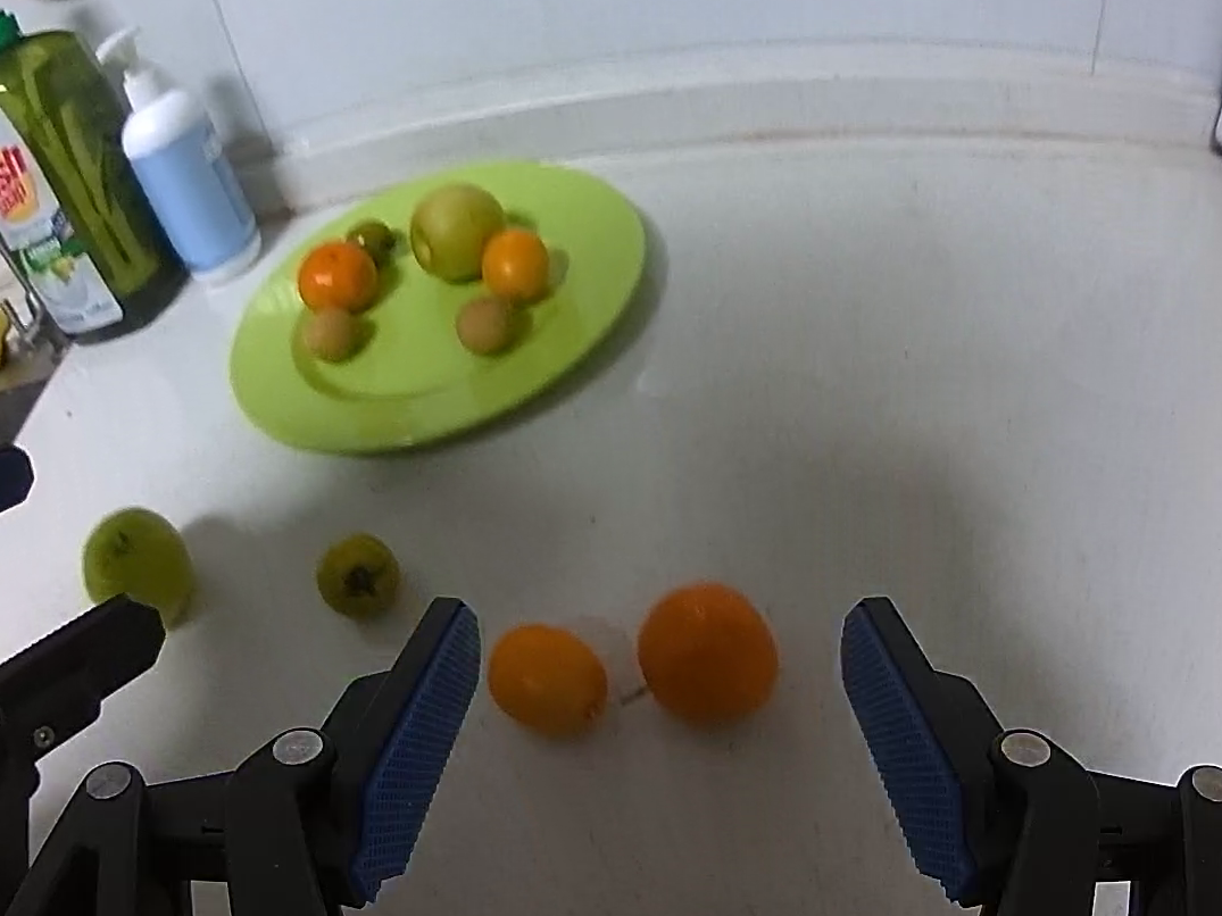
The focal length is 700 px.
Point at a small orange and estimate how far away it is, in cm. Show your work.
Location: (704, 640)
Edge pixels: (643, 675), (770, 633)
Size in pixels = √((770 - 643)² + (675 - 633)²) = 134 px
Physical size ≈ 3.6 cm
Distance = focal length × physical size / size in pixels = 700 × 3.6 / 134 = 18.8 cm
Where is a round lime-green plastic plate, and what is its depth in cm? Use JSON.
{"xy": [413, 389], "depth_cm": 29.9}
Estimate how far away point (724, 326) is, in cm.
31.0
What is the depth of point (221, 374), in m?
0.336
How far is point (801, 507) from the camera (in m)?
0.243
